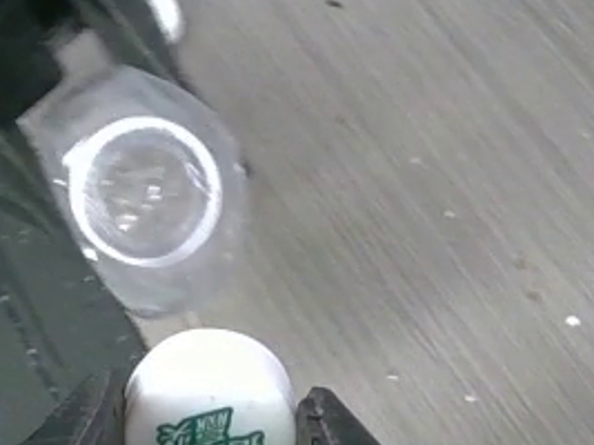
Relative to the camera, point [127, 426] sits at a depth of 13.5 cm.
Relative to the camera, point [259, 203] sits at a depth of 47.8 cm.
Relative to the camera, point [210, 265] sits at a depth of 20.7 cm.
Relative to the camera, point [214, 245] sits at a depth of 20.2 cm.
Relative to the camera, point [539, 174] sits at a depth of 45.6 cm.
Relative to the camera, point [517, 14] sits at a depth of 48.0 cm.
